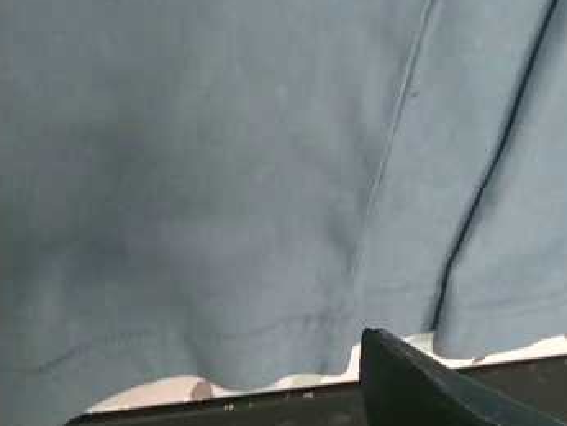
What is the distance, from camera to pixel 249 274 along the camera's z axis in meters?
0.20

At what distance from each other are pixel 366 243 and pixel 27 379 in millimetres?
118

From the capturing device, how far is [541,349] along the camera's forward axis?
1.044 ft

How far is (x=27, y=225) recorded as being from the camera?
6.25 inches

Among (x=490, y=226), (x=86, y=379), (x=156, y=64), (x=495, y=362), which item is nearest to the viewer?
(x=156, y=64)

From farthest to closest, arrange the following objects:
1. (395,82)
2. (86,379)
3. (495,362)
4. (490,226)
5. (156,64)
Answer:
1. (495,362)
2. (490,226)
3. (395,82)
4. (86,379)
5. (156,64)

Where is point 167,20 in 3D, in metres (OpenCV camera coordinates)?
(-0.029, -0.047, 0.156)

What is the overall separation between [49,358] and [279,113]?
0.308 ft

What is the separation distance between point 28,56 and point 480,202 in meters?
0.17

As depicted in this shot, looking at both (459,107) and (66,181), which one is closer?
(66,181)

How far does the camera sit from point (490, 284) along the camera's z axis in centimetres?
25.5

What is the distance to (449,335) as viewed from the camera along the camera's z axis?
0.833 feet

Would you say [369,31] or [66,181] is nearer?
[66,181]

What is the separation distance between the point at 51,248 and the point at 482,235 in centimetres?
15.6

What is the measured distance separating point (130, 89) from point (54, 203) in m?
0.04

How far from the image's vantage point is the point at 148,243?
17.9cm

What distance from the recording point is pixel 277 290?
8.09 inches

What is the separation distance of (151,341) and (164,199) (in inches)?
1.80

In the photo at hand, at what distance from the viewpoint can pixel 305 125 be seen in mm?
190

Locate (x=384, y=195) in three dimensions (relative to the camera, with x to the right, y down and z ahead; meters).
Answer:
(0.033, -0.006, 0.219)

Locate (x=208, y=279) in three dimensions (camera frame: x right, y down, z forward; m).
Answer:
(-0.023, 0.020, 0.190)

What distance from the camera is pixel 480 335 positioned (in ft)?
0.85

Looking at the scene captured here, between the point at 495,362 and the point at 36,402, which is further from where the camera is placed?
the point at 495,362
